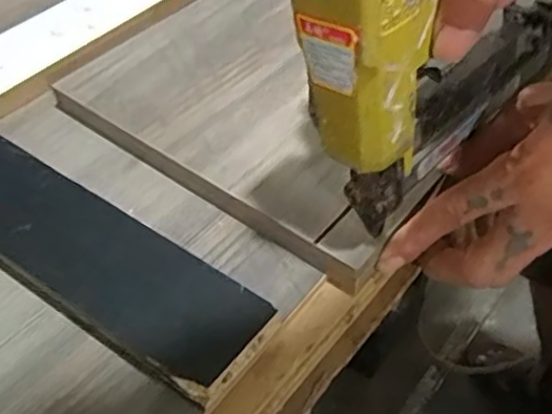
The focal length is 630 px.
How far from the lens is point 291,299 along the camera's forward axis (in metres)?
0.321

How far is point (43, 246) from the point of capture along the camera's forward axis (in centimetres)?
33.4

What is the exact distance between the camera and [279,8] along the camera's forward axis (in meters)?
0.460

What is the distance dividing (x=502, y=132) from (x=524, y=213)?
4.5cm

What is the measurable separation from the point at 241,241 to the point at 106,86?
14.3 centimetres

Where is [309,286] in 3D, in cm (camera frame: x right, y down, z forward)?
(1.9, 4.1, 32.6)

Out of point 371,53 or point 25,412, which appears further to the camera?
point 25,412

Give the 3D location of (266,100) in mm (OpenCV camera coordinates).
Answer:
(-4, -65, 395)

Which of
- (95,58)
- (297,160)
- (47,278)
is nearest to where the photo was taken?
(47,278)

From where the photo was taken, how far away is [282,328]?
1.027 feet

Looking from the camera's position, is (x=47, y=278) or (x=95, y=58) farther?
(x=95, y=58)

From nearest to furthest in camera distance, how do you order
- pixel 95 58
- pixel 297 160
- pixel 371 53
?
pixel 371 53 → pixel 297 160 → pixel 95 58

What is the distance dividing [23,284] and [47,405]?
6.9 cm

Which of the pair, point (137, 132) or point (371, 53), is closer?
point (371, 53)

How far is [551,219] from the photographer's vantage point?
0.980 ft

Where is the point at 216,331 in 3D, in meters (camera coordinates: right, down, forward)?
(-0.025, 0.056, 0.291)

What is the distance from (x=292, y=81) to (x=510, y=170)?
0.164 meters

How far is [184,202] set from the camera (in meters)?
0.368

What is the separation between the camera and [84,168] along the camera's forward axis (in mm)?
390

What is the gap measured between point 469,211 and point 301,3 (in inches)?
5.38

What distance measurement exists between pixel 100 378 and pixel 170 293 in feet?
0.159

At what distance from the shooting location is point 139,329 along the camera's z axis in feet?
0.965

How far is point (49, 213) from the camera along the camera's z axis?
0.346 m
